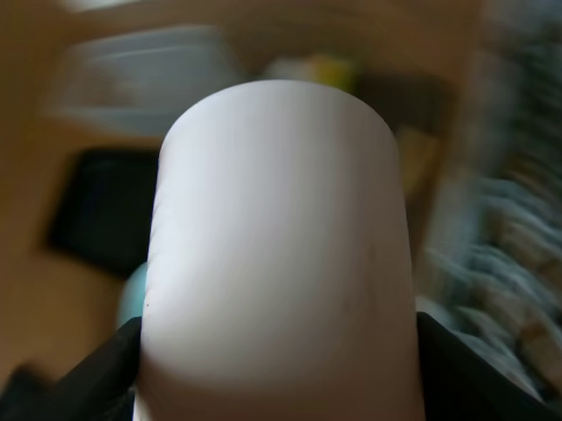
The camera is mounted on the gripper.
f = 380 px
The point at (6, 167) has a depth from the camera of 812 millimetres.
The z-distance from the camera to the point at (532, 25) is 357 millimetres.
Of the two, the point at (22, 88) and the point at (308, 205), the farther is the point at (22, 88).
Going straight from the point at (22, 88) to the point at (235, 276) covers 984 millimetres.
